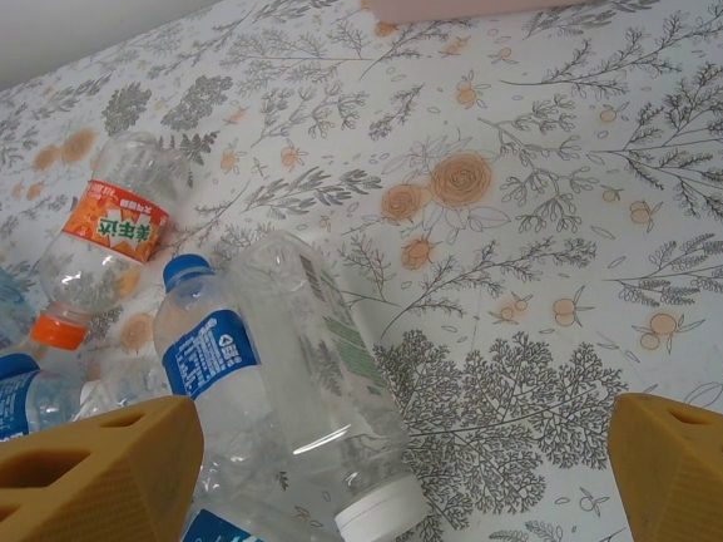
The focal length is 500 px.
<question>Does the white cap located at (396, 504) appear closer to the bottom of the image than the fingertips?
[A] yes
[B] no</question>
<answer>A</answer>
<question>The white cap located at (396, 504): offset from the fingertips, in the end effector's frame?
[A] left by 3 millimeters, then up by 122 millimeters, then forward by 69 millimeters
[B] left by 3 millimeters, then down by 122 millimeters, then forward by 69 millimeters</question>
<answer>B</answer>
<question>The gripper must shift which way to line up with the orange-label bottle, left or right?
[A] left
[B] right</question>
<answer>A</answer>
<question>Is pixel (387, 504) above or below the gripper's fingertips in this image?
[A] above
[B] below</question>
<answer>B</answer>
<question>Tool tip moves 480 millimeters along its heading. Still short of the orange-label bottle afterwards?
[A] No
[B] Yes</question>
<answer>A</answer>
